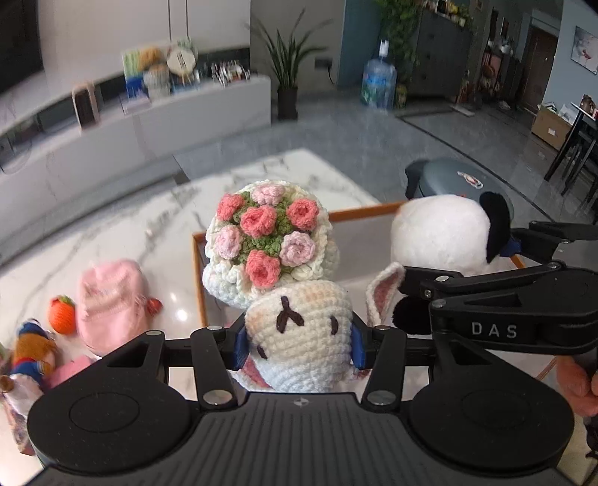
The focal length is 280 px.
- Is the distance from the camera to the surface at (x=347, y=213) greater than the distance to the surface at (x=191, y=140)?
- nope
- Let me know the depth of the surface at (x=119, y=66).
- approx. 0.981 metres
- Looking at this photo, would you say the surface at (x=428, y=402) is nearer to the camera than the surface at (x=379, y=109)?
- yep
- Is the distance from the camera to the surface at (x=323, y=103) smaller than the distance from the camera to the surface at (x=315, y=233)?
- nope
